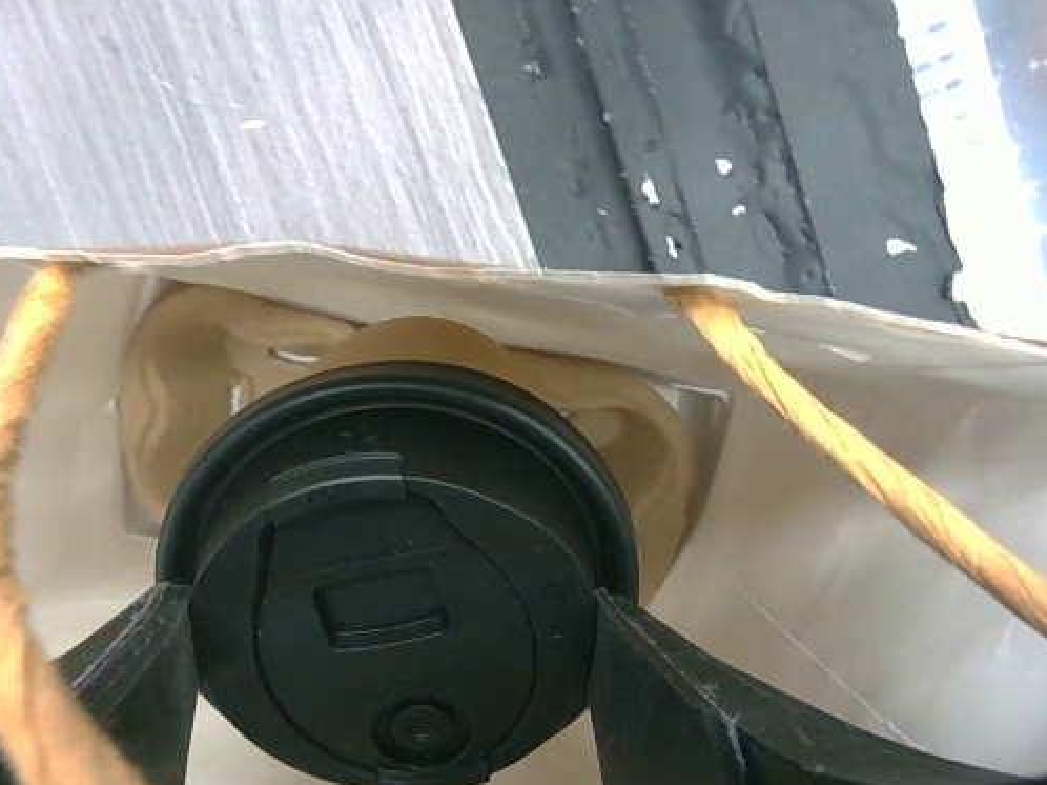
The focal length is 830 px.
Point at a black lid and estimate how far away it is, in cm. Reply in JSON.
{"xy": [396, 535], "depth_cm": 13.3}
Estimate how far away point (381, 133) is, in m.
0.348
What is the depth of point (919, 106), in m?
0.296
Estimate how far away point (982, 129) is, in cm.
29.2
